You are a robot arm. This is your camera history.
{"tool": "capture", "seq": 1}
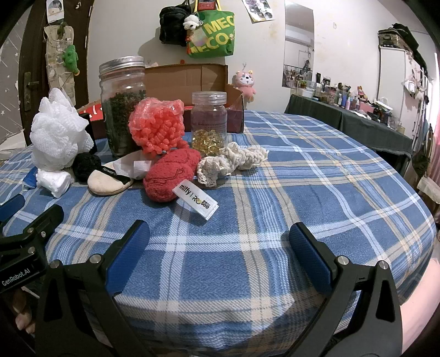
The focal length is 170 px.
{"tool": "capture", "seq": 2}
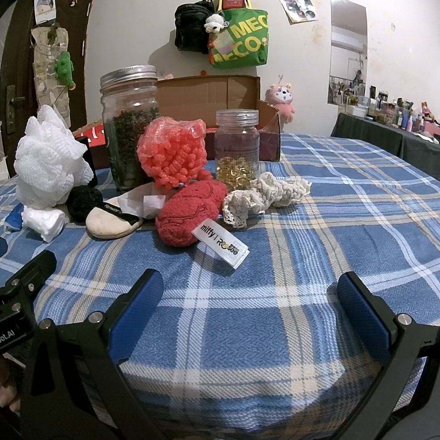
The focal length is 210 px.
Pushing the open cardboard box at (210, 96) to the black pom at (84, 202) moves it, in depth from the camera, closer
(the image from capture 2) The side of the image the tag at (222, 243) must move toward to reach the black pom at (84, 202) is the left.
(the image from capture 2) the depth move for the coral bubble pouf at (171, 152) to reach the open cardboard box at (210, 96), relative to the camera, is farther
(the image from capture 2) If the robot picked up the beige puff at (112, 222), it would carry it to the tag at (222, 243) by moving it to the right in the frame.
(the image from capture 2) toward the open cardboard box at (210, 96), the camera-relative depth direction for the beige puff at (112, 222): farther
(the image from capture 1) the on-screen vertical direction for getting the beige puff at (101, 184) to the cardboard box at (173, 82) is up
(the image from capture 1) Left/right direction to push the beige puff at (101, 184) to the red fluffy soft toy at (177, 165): right.
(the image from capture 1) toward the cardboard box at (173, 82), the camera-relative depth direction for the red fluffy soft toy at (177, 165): farther
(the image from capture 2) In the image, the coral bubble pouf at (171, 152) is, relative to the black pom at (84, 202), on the right.
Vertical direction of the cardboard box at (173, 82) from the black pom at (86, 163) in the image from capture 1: up
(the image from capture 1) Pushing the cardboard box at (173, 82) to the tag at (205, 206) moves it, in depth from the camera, closer
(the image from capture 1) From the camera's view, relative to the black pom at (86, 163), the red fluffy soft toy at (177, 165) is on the right.
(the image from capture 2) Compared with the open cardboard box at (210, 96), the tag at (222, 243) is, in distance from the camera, closer.
